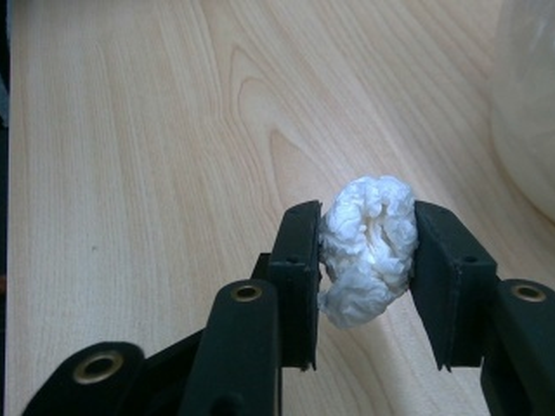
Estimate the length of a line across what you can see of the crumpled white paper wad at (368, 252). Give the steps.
Physical size ≈ 3.7 cm
Endpoints: (367, 322), (370, 178)
Apparent size = √((370 - 367)² + (322 - 178)²) = 144 px
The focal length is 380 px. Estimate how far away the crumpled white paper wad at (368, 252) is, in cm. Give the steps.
Depth = focal length · physical size / apparent size = 380 · 3.7 / 144 = 9.8 cm
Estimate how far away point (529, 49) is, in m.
0.122
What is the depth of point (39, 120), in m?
0.201
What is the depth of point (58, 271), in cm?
15.9
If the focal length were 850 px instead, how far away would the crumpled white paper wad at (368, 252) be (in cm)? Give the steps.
Depth = focal length · physical size / apparent size = 850 · 3.7 / 144 = 21.8 cm
